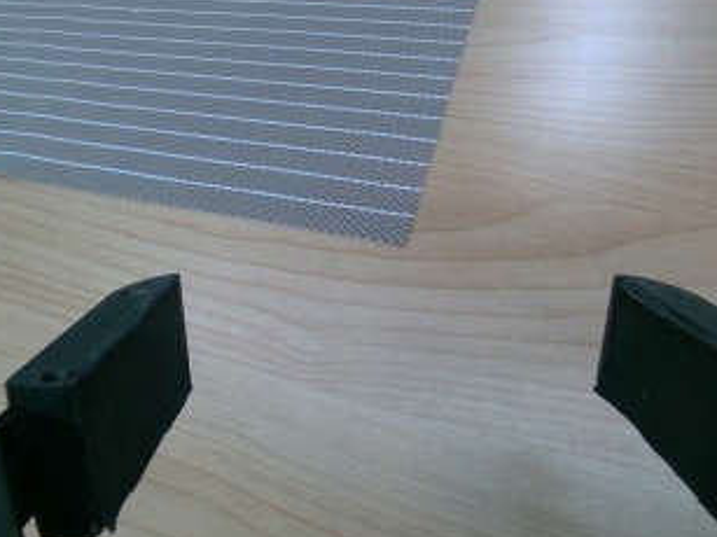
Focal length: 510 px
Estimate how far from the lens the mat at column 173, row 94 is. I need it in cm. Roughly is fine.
24

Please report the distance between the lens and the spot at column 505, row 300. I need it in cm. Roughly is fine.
16

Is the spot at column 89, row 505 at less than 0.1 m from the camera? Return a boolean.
true

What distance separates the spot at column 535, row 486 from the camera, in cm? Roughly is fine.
13

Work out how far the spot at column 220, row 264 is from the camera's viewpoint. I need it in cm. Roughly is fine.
18

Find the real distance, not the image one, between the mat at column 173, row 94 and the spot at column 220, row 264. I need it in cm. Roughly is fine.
10

